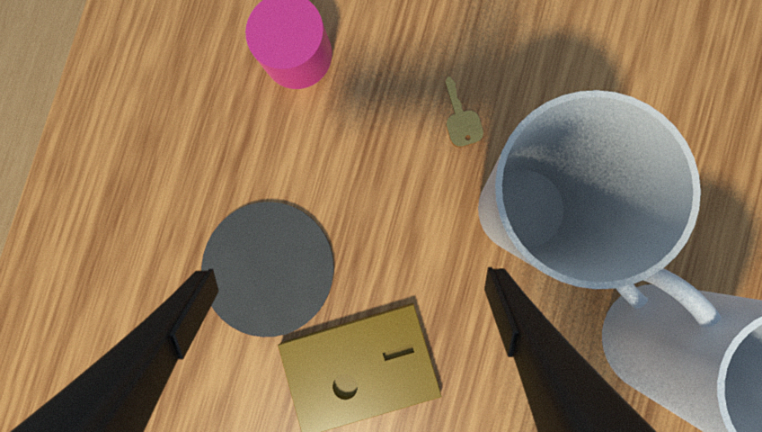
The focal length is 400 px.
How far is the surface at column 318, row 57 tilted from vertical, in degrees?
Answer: 1 degree
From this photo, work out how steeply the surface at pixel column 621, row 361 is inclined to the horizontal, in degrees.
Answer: 90 degrees
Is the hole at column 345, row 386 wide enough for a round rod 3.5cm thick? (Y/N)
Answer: N
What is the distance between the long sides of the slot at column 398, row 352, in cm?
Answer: 0.6cm
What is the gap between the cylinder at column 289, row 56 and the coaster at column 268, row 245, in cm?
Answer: 8.7cm
